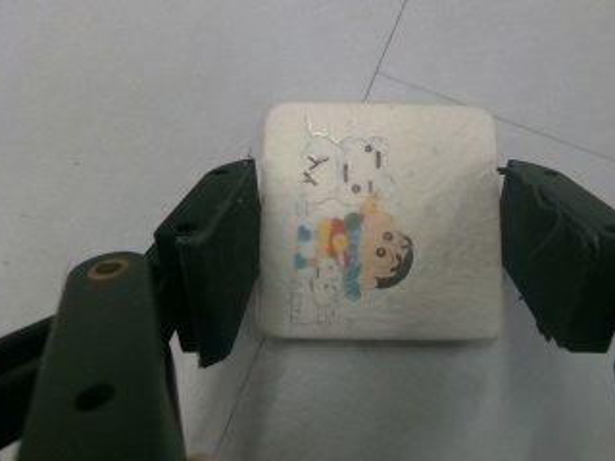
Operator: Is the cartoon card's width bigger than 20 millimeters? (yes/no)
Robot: Yes
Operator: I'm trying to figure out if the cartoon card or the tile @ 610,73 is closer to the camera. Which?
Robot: The cartoon card
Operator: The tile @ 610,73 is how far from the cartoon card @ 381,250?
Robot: About 81 millimeters
